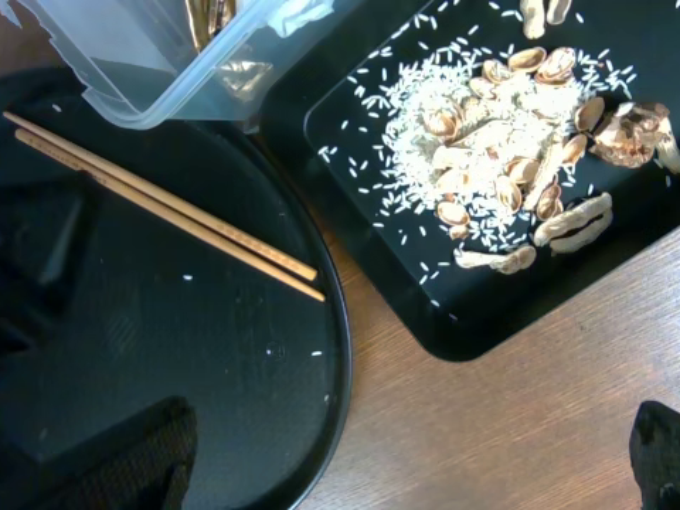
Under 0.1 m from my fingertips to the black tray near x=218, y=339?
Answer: no
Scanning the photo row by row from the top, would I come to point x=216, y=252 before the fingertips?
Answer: yes
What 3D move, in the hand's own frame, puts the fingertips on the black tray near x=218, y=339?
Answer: left by 0.139 m, down by 0.121 m and forward by 0.201 m
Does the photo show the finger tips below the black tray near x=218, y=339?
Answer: yes
